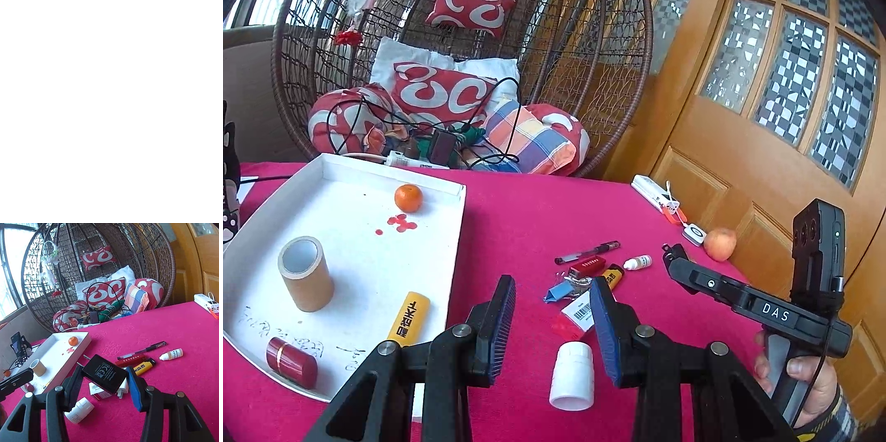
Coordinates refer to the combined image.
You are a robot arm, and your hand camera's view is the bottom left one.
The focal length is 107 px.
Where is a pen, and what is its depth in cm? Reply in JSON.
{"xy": [142, 352], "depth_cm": 27.7}
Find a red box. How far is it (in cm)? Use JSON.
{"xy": [130, 360], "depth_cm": 25.2}
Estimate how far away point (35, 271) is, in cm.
57.9
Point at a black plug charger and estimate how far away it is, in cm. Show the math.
Position in the image: (105, 375)
Endpoints: (96, 384), (111, 362)
Apparent span = √((111 - 96)² + (384 - 362)²) = 27 px
Real span ≈ 2.9 cm
Depth = focal length · real span / apparent span = 107 · 2.9 / 27 = 11.5 cm
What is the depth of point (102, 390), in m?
0.20
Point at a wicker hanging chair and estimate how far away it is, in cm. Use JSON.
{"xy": [166, 266], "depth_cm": 42.3}
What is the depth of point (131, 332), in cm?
37.1
